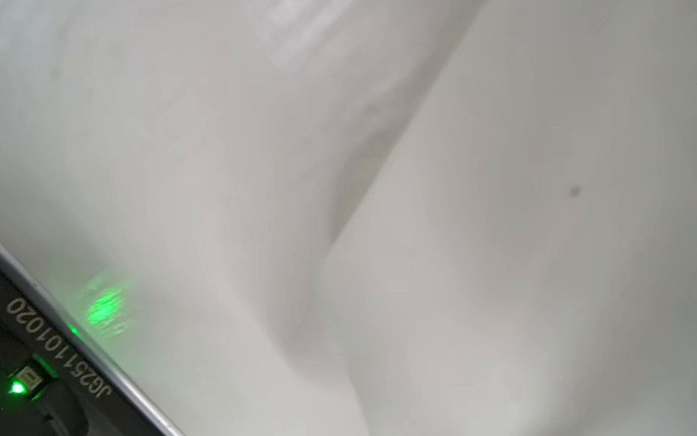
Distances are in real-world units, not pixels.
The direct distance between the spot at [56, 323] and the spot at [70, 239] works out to 2 in.
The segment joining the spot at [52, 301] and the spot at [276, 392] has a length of 3 in.
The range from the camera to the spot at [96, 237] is 4 in.
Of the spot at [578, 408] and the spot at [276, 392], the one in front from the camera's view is the spot at [578, 408].
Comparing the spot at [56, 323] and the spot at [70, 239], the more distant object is the spot at [56, 323].
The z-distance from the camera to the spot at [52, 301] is 5 in.
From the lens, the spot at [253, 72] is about 3 in away.
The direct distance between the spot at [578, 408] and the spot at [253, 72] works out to 3 in.
